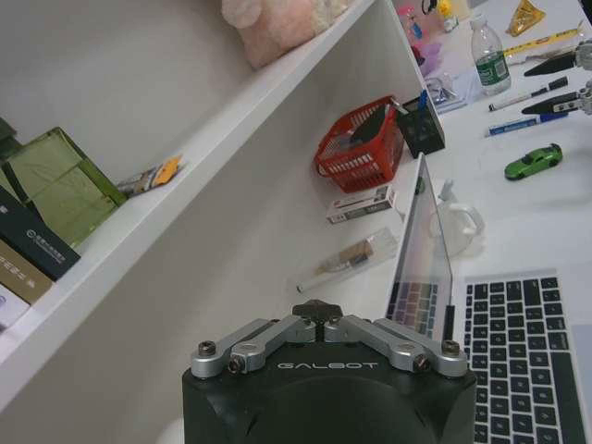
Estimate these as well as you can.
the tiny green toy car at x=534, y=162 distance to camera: 58 cm
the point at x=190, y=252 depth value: 57 cm
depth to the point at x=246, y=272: 65 cm
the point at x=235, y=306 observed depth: 62 cm
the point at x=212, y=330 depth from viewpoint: 57 cm
